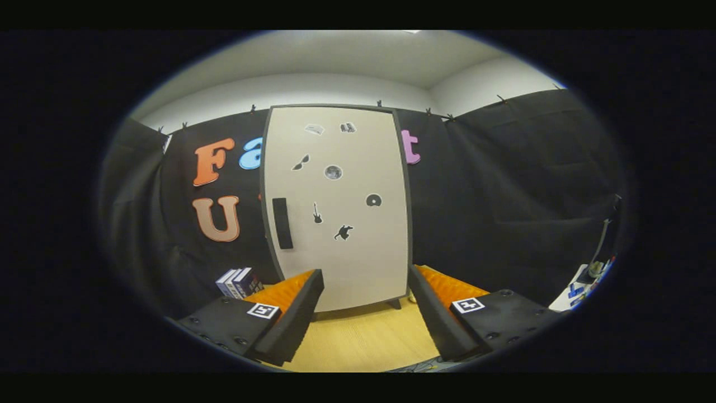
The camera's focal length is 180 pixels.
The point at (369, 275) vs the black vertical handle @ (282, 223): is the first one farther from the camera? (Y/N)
Y

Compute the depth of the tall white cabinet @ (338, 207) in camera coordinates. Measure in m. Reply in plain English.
The distance between the lens and the tall white cabinet @ (338, 207) is 0.333 metres.

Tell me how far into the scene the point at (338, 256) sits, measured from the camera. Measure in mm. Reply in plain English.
The camera is separated from the point at (338, 256) by 340 millimetres.

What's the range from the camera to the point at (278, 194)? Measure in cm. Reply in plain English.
The estimated depth of the point at (278, 194) from the camera is 30.2 centimetres.

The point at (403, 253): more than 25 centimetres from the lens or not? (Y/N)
Y

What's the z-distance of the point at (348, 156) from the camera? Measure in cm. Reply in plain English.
The distance between the lens and the point at (348, 156) is 33.5 centimetres.

